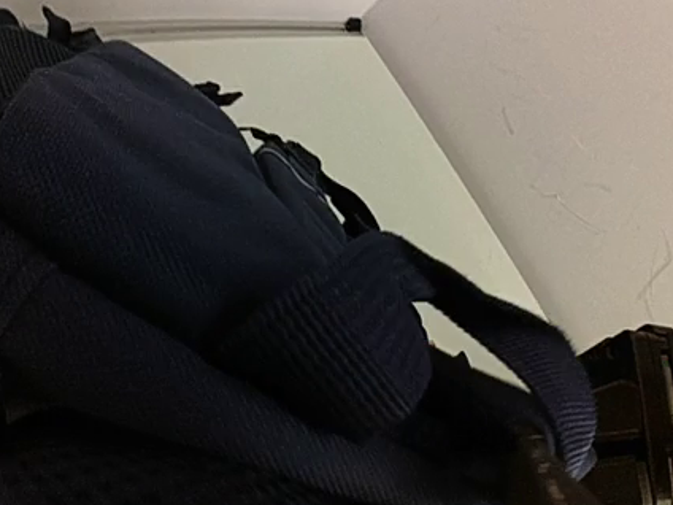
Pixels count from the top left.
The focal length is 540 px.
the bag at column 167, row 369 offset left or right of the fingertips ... 3 cm left.
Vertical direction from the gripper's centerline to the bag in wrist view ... Up.
